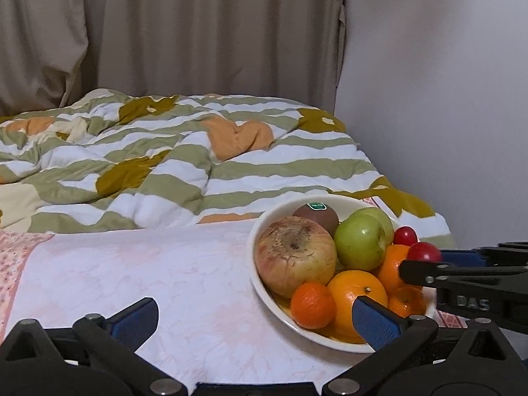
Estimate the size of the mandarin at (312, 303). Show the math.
Physical size ≈ 3.7 cm
Edge pixels: (312, 282), (312, 330)
Size in pixels = 330 - 282 = 48 px
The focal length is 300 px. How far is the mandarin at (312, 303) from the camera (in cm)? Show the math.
Depth = focal length * physical size / size in pixels = 300 * 3.7 / 48 = 23.1 cm
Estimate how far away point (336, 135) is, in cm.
94.3
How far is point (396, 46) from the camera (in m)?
0.803
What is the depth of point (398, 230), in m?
0.305
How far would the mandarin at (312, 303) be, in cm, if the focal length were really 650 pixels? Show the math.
Depth = focal length * physical size / size in pixels = 650 * 3.7 / 48 = 50.1 cm
